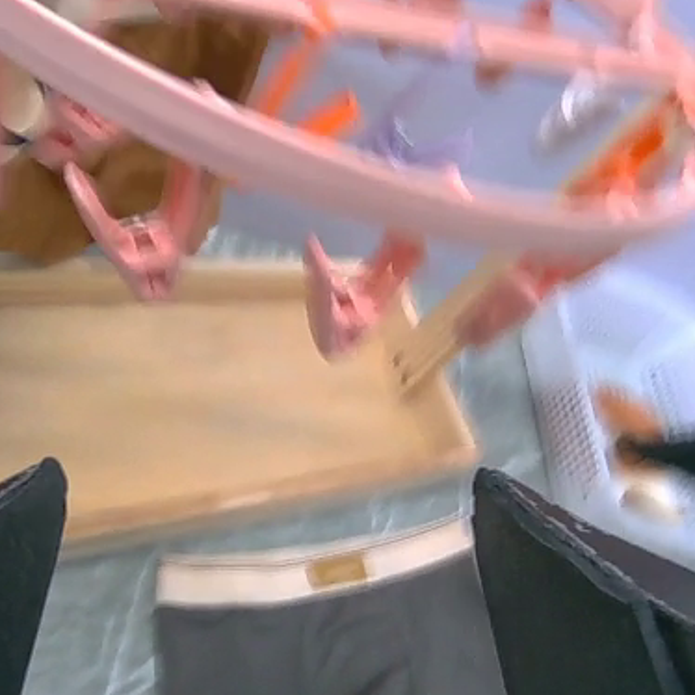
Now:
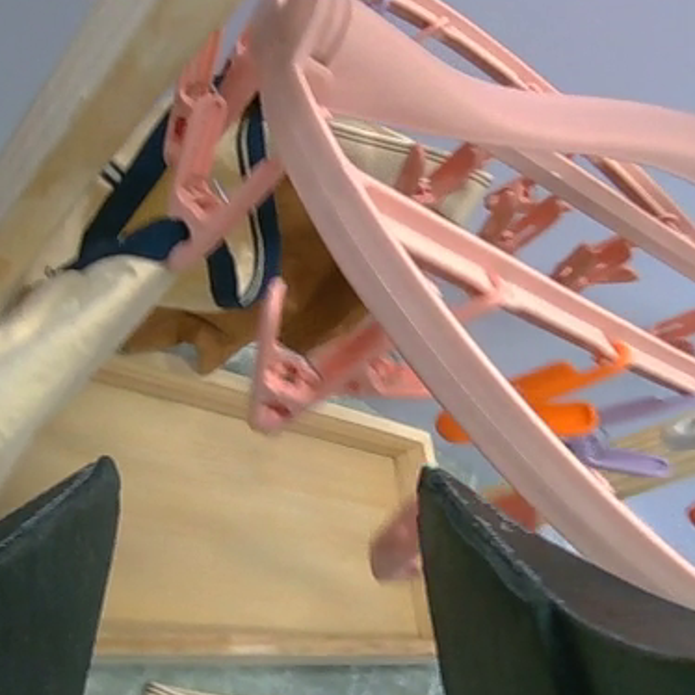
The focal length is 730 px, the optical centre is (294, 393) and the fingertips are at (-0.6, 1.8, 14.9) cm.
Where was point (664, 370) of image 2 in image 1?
[386, 21]
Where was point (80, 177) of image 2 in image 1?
out of view
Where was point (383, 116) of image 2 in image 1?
out of view
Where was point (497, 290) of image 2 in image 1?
out of view
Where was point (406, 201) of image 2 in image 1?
out of view
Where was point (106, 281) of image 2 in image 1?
out of view
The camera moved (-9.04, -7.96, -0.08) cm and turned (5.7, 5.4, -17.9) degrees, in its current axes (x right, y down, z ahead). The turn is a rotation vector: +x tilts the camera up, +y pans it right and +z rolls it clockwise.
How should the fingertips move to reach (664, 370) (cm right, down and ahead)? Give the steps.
Same point in image 1: (386, 21)
Lens distortion: small
With the camera's turn undone = (386, 21) rotated by (-5.7, -5.4, 17.9) degrees = (408, 144)
Shift in x = 408 - 664 = -256 px
Pixels from centre = 408 - 294 = 114 px
Depth = (focal length * move right - pixels from centre * move ahead) / shift = (730 * (-9.04) - 114 * (-0.08)) / (-256) = (-6599.2 - (-9.12)) / (-256) = -6590.08 / (-256) = 25.7 cm
Right of the camera = (x - centre x) * depth / focal length = (664 - 294) * 25.7 / 730 = 13.0 cm
Down from the camera = (y - centre y) * depth / focal length = (370 - 393) * 25.7 / 730 = -0.8 cm
From the fingertips = (right, down, depth) - fingertips = (13.0, -0.8, 25.7) - (-0.6, 1.8, 14.9) = (13.6, -2.6, 10.8) cm
Between the fingers? no
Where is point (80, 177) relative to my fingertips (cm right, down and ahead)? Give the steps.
Same point in image 1: out of view, so can't triangulate
Depth by eye ~ 22.4 cm
Right of the camera = (x - centre x) * depth / focal length = (80 - 294) * 22.4 / 730 = -6.6 cm
Down from the camera = (y - centre y) * depth / focal length = (177 - 393) * 22.4 / 730 = -6.6 cm
From the fingertips = (right, down, depth) - fingertips = (-6.6, -6.6, 22.4) - (-0.6, 1.8, 14.9) = (-6.0, -8.4, 7.5) cm
Between the fingers? no
